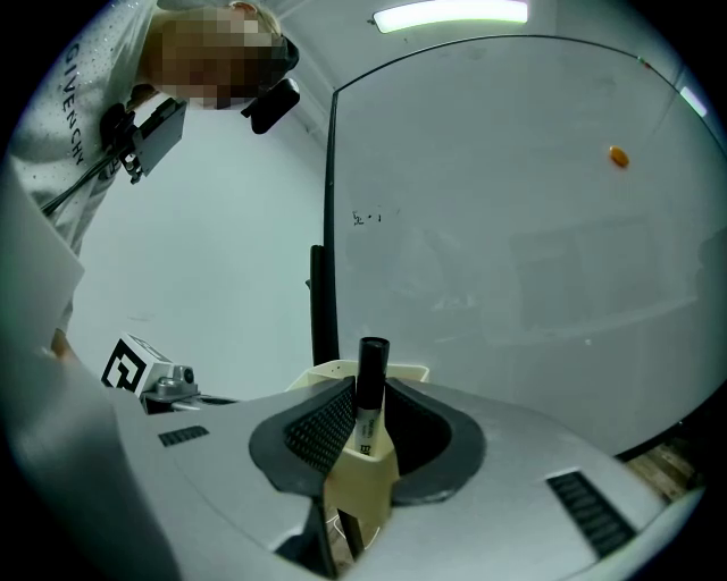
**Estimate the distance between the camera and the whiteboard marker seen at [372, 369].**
9.7 cm.

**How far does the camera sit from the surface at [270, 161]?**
131.7 cm.

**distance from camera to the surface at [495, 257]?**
14.1 cm.

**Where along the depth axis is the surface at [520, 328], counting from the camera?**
12.1 cm.

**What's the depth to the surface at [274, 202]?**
132.2 cm.

